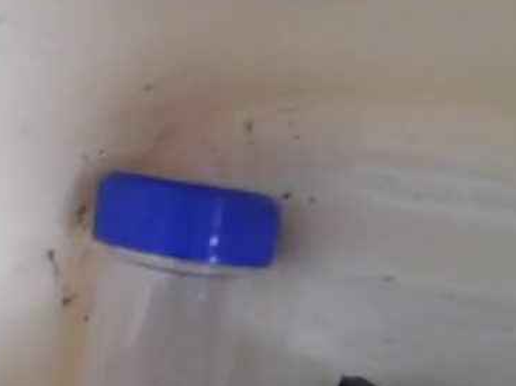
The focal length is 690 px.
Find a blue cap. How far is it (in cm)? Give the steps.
Position in the image: (151, 215)
Edges: (95, 207), (277, 235)
Apparent span = √((277 - 95)² + (235 - 207)²) = 184 px
Real span ≈ 2.9 cm
Depth = focal length × real span / apparent span = 690 × 2.9 / 184 = 10.9 cm
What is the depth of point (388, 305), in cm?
11.0
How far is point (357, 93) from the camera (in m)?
0.110
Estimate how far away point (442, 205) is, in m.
0.106
